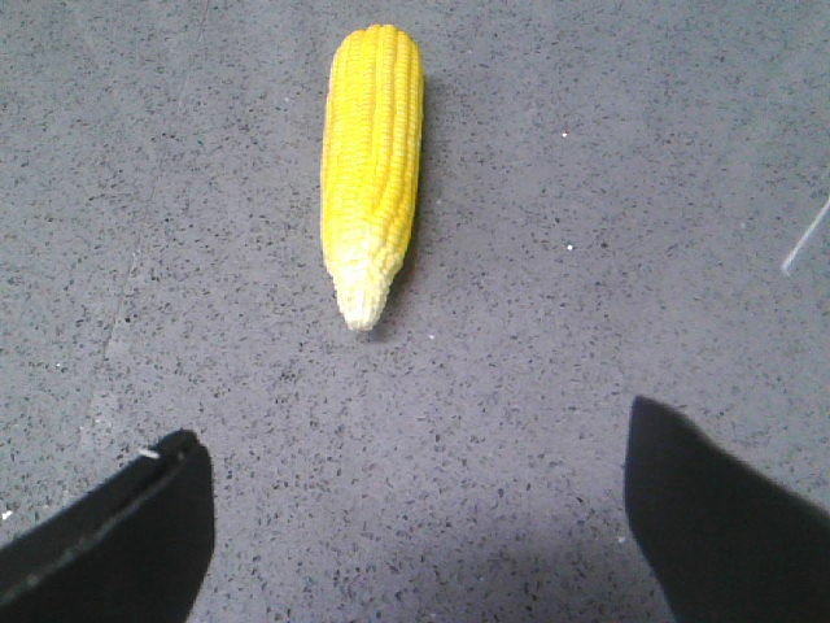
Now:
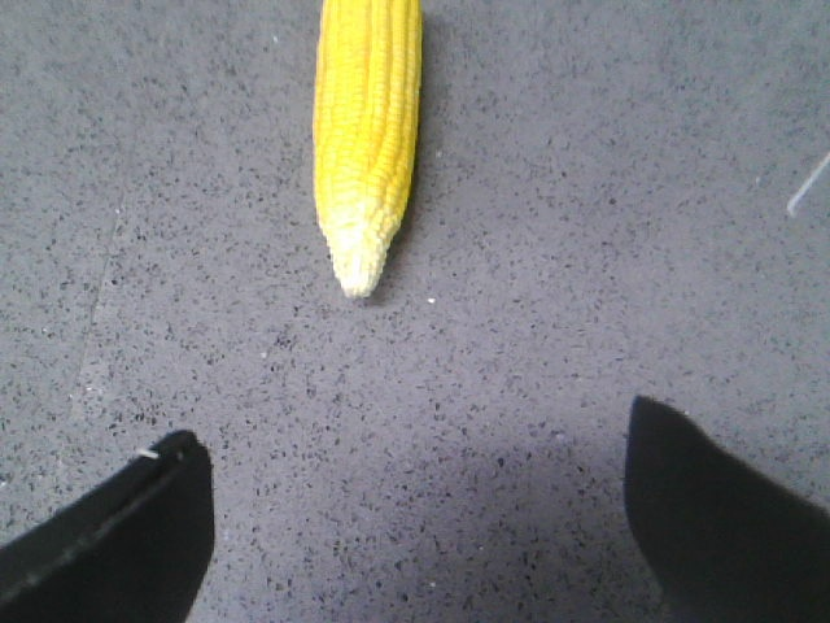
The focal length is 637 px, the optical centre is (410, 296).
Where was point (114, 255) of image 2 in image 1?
[129, 294]
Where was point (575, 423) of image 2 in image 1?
[573, 455]
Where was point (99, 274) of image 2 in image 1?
[113, 312]
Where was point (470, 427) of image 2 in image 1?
[470, 458]
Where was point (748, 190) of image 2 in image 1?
[735, 234]
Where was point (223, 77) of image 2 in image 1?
[237, 133]
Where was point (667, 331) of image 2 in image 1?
[661, 366]
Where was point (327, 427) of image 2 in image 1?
[329, 458]
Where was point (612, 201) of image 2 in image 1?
[604, 245]
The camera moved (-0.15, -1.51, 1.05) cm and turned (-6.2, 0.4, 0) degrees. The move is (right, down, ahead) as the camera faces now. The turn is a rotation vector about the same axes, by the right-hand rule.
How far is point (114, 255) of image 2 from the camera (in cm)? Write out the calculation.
Match in image 1: (129, 294)
Lens distortion: small
Without the rotation = (129, 294) rotated by (6.2, -0.4, 0) degrees = (122, 225)
Shift in y = 225 - 255 = -30 px
Pixels from centre = 225 - 296 = -71 px
Depth = (focal length · move down - pixels from centre · move ahead) / shift = (637 · (-1.51) - (-71) · 1.05) / (-30) = (-961.87 - (-74.55)) / (-30) = -887.32 / (-30) = 29.6 cm
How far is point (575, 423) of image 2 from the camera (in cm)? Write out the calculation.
Match in image 1: (573, 455)
Lens distortion: small
Without the rotation = (573, 455) rotated by (6.2, -0.4, 0) degrees = (565, 383)
Shift in y = 383 - 423 = -40 px
Pixels from centre = 383 - 296 = 87 px
Depth = (focal length · move down - pixels from centre · move ahead) / shift = (637 · (-1.51) - 87 · 1.05) / (-40) = (-961.87 - 91.35) / (-40) = -1053.22 / (-40) = 26.3 cm
